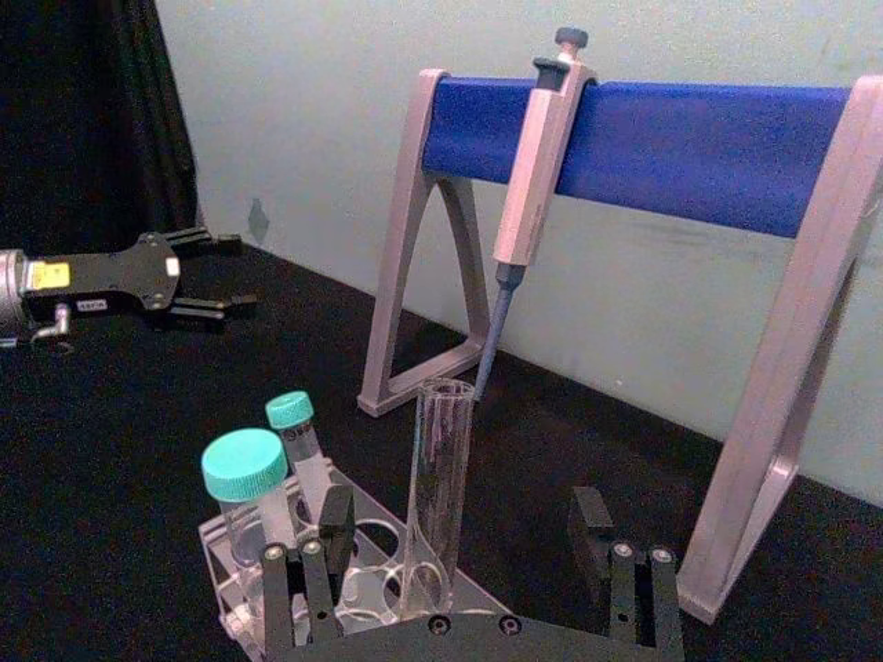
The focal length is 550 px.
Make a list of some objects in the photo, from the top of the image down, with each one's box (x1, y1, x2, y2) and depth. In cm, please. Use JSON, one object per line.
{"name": "black curtain", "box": [0, 0, 197, 257], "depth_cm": 89.3}
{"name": "pipette", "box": [475, 28, 595, 400], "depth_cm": 31.2}
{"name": "clear glass test tube", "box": [399, 379, 473, 619], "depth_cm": 16.5}

